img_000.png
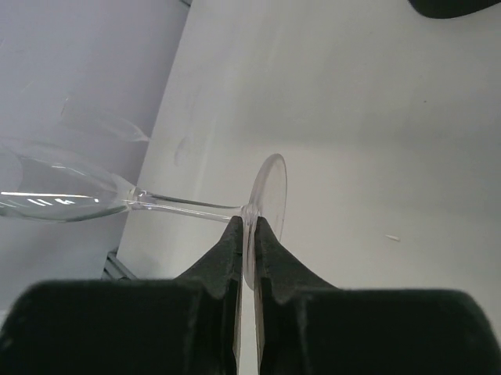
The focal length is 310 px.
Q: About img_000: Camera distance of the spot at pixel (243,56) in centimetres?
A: About 51 cm from the camera.
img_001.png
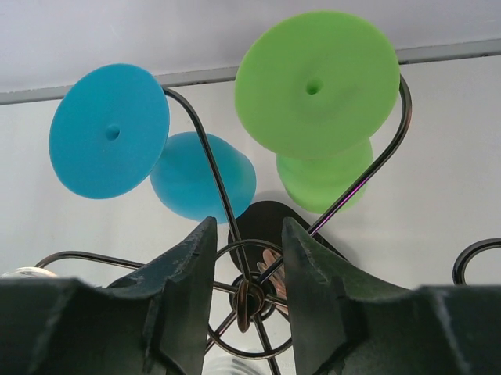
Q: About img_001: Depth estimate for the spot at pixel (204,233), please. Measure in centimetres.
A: The spot at pixel (204,233) sits about 12 cm away.
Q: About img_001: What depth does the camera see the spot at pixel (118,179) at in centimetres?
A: That's 16 cm.
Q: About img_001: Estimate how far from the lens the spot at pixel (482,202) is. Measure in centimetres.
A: It's roughly 43 cm from the lens.
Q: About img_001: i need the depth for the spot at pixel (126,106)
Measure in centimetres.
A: Roughly 17 cm.
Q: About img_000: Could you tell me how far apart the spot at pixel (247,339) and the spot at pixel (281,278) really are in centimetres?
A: My estimate is 29 cm.
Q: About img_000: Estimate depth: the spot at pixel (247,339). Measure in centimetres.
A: The camera is 33 cm from the spot at pixel (247,339).
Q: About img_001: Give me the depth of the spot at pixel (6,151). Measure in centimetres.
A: About 58 cm.
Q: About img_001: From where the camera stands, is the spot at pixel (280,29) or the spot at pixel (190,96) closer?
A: The spot at pixel (280,29), it seems.
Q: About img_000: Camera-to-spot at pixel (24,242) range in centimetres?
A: The depth is 68 cm.
